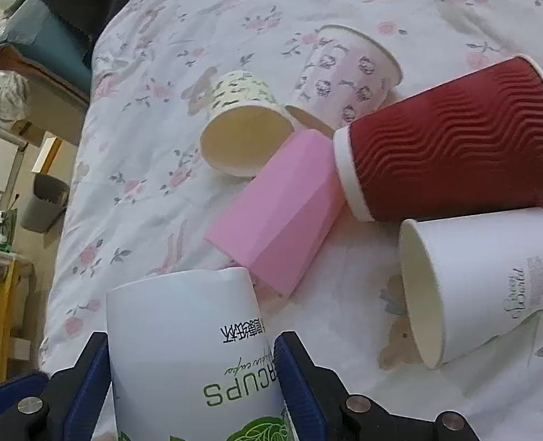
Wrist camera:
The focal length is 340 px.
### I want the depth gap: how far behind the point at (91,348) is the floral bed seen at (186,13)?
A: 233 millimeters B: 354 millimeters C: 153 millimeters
B

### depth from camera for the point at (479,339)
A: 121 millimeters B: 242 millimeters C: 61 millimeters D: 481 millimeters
A

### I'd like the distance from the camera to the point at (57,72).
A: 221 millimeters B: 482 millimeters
B

